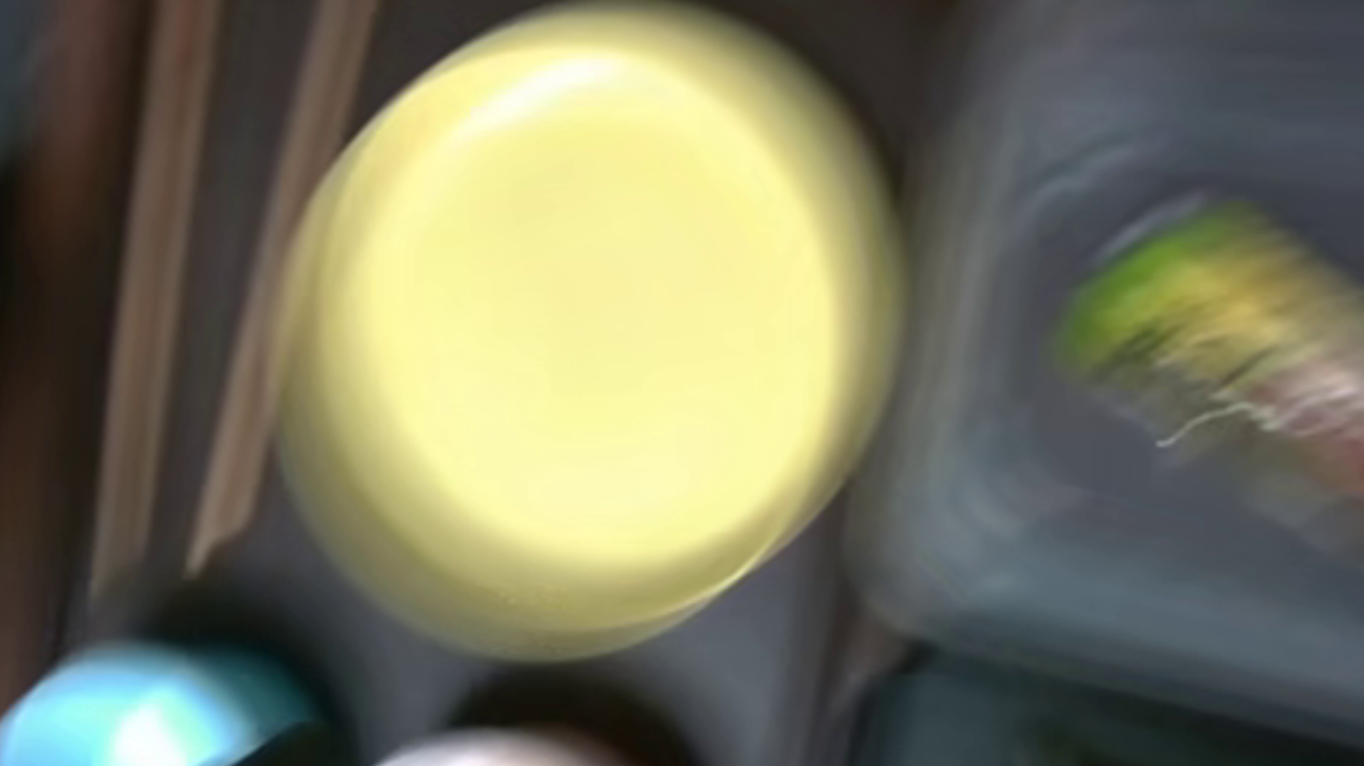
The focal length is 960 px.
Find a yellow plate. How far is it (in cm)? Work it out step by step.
Position in the image: (596, 255)
Edges: (313, 527), (848, 126)
Span in pixels = sqrt((848 - 313)^2 + (527 - 126)^2) = 669 px
Real span: about 22.4 cm
Distance = focal length * real span / span in pixels = 960 * 22.4 / 669 = 32.1 cm
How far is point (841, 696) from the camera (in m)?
0.287
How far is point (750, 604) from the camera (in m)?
0.296
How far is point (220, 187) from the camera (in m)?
0.349
